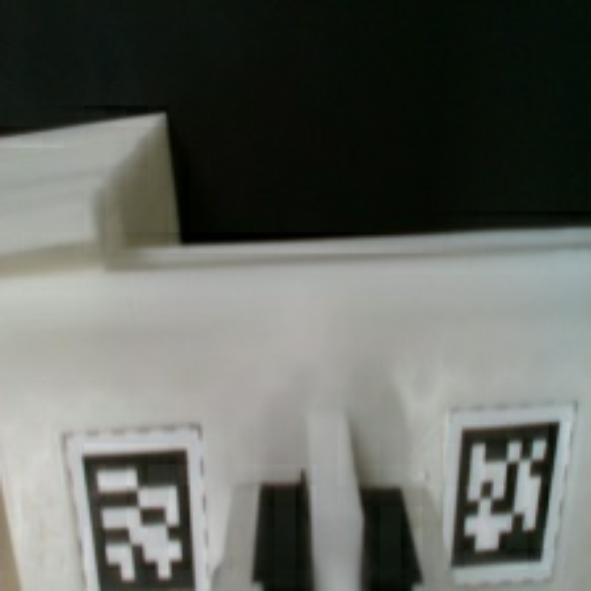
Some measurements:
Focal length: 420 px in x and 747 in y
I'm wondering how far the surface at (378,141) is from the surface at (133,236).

approx. 7.3 cm

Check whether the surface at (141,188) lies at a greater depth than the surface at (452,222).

no

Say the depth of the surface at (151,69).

approx. 11.9 cm

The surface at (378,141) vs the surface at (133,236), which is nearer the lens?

the surface at (133,236)

